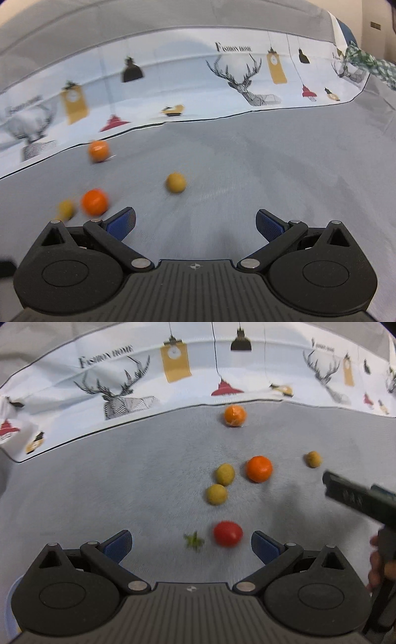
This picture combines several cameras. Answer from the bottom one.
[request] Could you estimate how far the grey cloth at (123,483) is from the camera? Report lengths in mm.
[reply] I'd estimate 255mm.
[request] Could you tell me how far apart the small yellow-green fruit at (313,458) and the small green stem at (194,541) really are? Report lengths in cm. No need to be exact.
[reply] roughly 23cm
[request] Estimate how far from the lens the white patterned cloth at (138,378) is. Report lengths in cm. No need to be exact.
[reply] Estimated at 36cm.
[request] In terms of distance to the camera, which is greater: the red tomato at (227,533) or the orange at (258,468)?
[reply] It's the orange.
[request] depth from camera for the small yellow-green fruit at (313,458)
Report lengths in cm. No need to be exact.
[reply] Approximately 26cm.
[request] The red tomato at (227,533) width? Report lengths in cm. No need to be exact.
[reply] My estimate is 3cm.
